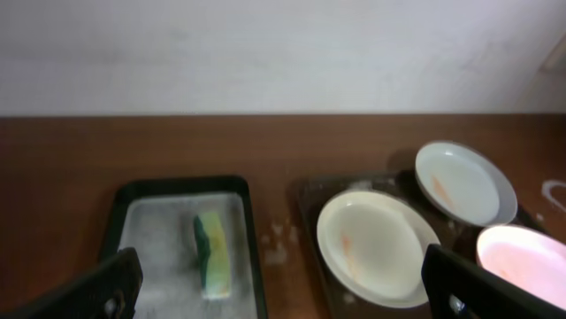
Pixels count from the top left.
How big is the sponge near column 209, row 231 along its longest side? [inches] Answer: About 4.2 in.
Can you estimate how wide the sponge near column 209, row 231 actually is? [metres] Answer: 0.036 m, roughly.
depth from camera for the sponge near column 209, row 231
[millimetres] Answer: Roughly 359 mm from the viewpoint.
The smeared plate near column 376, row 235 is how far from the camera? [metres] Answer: The camera is 0.444 m from the smeared plate near column 376, row 235.
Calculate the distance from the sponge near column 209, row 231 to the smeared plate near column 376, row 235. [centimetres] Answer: Close to 25.3 cm.
